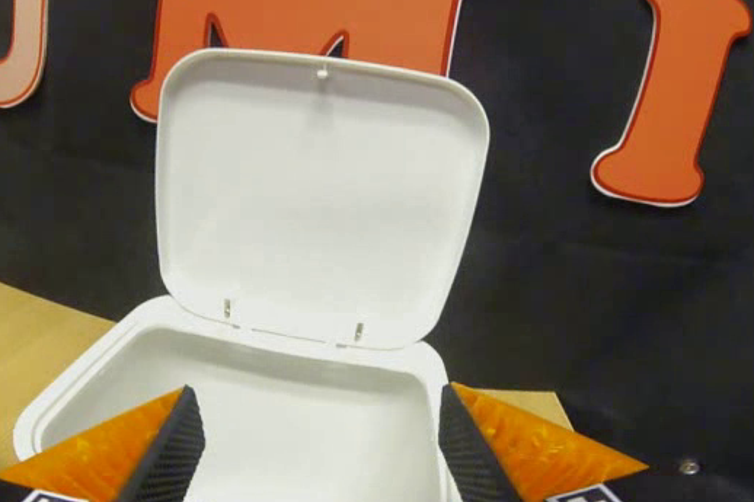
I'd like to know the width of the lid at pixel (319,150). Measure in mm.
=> About 195 mm, judging by the image.
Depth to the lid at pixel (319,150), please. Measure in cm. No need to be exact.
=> 26 cm from the camera.
